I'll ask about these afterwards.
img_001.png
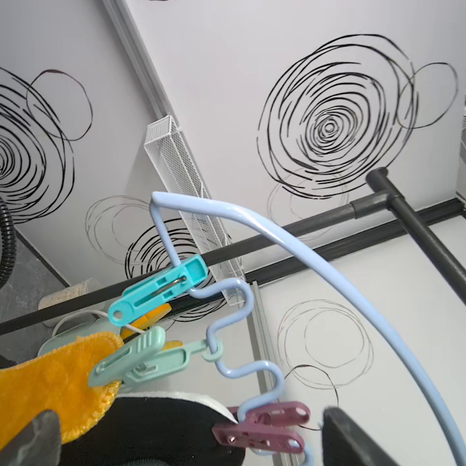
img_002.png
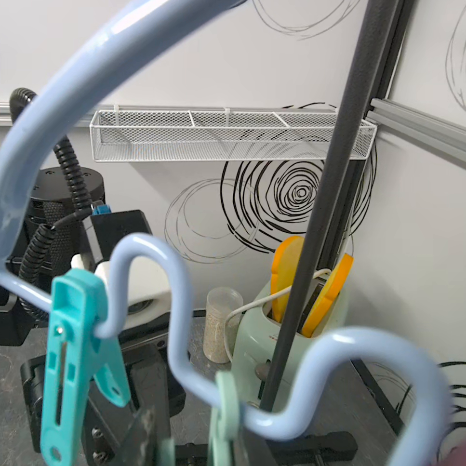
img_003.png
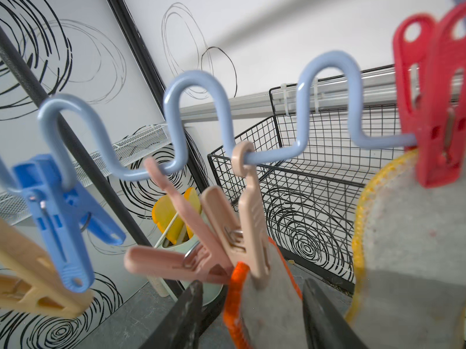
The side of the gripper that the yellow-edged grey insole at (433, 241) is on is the right.
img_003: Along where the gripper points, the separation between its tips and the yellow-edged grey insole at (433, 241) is 1 centimeter.
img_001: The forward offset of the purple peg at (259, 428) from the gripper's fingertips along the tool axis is 8 centimeters.
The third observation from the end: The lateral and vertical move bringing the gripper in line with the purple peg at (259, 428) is 5 centimeters to the right and 13 centimeters down.
